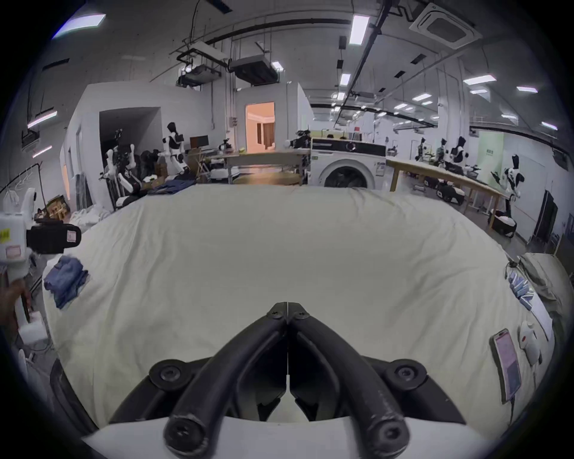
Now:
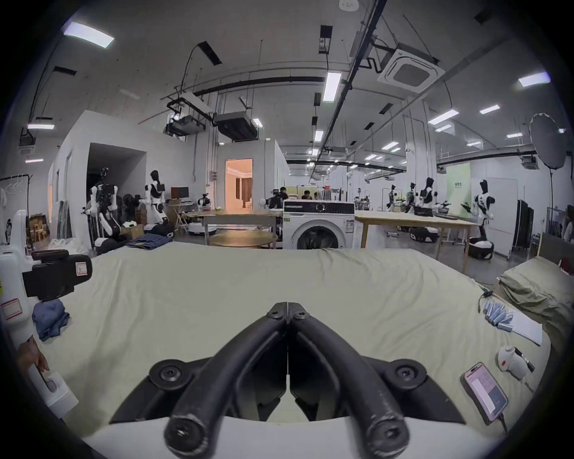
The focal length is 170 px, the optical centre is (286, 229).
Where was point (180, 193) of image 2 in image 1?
[199, 142]
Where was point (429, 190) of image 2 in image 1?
[460, 149]
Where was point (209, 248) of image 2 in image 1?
[232, 187]
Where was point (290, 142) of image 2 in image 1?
[314, 85]
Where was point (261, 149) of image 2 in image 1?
[283, 93]
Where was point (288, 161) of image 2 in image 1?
[312, 105]
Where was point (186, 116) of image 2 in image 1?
[199, 66]
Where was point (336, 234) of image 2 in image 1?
[365, 176]
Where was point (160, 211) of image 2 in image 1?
[180, 161]
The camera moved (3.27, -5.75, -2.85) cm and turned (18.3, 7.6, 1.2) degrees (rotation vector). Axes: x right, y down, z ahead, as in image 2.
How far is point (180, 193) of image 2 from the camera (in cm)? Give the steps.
In image 1: (199, 142)
Lens distortion: too large to triangulate
Estimated depth: about 469.8 cm
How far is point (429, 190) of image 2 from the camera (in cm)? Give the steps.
In image 1: (460, 149)
Lens distortion: too large to triangulate
Estimated depth: about 304.0 cm
